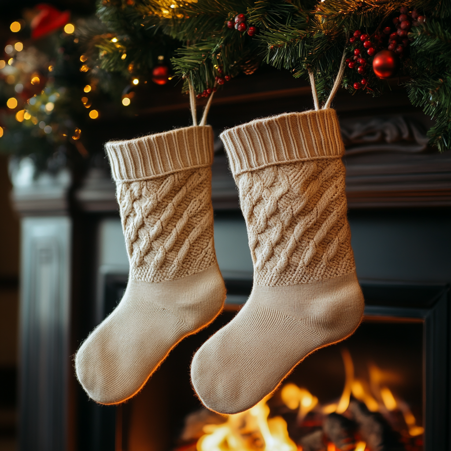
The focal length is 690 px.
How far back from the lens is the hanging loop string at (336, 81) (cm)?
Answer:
95.1 cm
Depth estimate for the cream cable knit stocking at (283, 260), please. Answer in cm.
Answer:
97.1 cm
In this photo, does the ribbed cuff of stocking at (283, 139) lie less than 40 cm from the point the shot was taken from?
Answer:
no
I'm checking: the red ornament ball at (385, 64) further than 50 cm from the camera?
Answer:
yes
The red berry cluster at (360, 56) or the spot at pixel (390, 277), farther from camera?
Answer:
the spot at pixel (390, 277)
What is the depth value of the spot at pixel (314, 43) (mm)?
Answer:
940 mm
